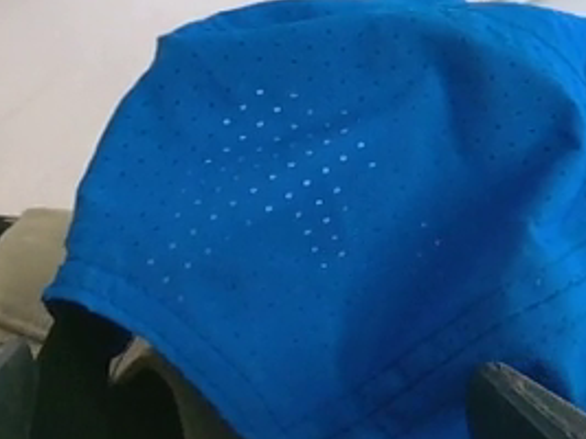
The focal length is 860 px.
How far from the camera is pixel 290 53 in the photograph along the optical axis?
170 millimetres

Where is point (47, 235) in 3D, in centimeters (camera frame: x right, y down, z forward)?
(-6.0, 0.4, 20.7)

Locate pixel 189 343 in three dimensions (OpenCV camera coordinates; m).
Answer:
(-0.018, 0.022, 0.148)

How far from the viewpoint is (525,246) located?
0.157m

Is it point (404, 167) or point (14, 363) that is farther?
point (404, 167)

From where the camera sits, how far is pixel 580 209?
16.9 centimetres

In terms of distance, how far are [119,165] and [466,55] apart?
7.1 centimetres

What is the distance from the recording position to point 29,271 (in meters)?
0.193

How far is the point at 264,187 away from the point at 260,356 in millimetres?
31

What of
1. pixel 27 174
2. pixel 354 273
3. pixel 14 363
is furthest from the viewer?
pixel 27 174

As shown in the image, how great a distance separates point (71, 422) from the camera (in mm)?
165

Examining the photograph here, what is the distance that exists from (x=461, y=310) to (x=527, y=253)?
1.6cm

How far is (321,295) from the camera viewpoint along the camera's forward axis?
0.156 m

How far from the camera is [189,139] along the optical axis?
6.44 inches

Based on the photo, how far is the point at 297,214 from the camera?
0.159 metres

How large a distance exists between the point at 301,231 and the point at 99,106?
0.583 meters

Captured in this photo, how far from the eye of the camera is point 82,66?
25.44 inches

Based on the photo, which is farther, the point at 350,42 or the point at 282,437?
the point at 350,42

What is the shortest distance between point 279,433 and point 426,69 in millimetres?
76

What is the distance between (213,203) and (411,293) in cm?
4.0

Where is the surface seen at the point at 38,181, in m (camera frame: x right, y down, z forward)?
(-0.232, -0.034, 0.773)

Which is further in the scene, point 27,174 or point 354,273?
point 27,174

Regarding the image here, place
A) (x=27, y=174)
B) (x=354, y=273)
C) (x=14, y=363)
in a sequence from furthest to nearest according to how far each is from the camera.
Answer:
(x=27, y=174), (x=354, y=273), (x=14, y=363)
